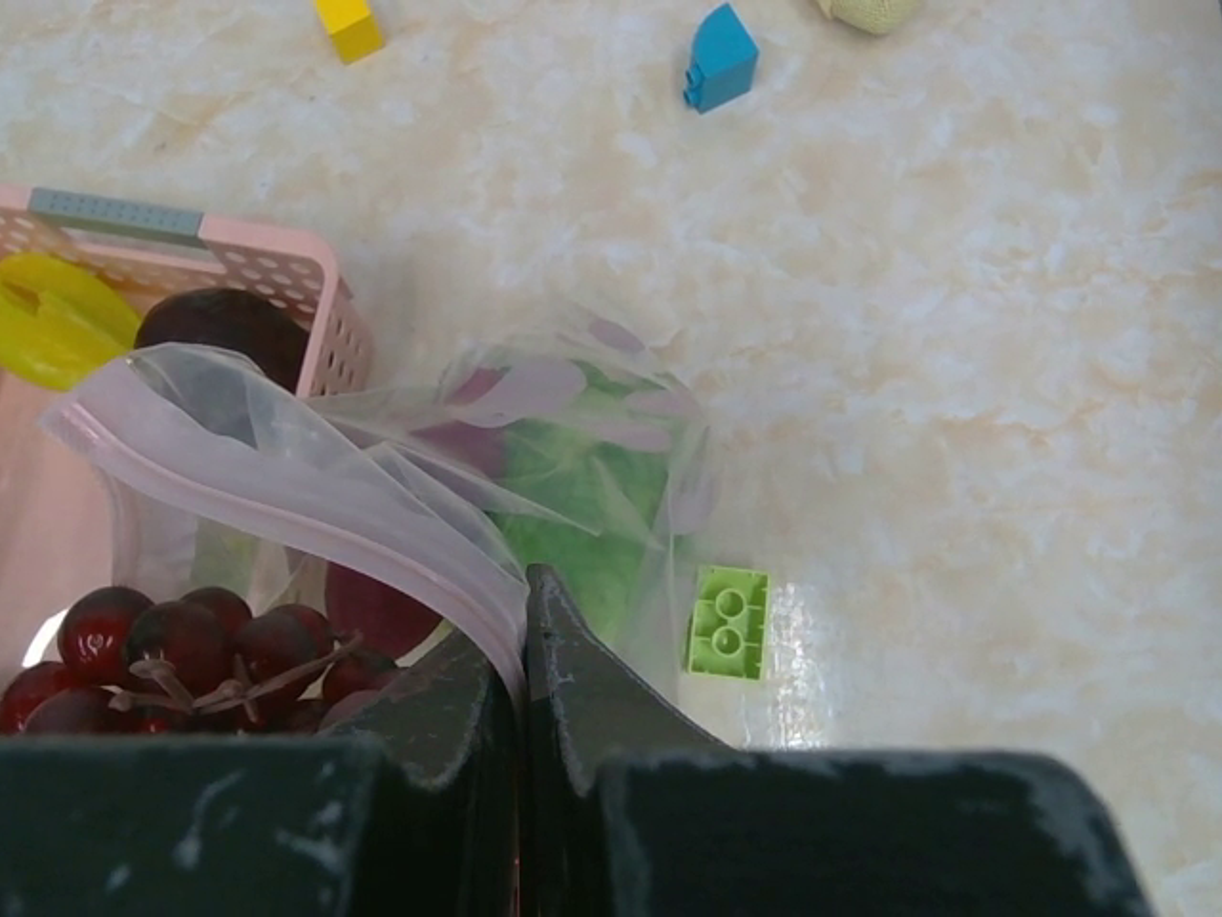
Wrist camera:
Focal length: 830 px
Query: Judging by the image, which way, down or up, should the blue block near (720, 54) go to reach the green block near (726, 621)?
Result: Down
Query: Is the green block near (726, 621) less than 0.65 inches in width?
Result: Nope
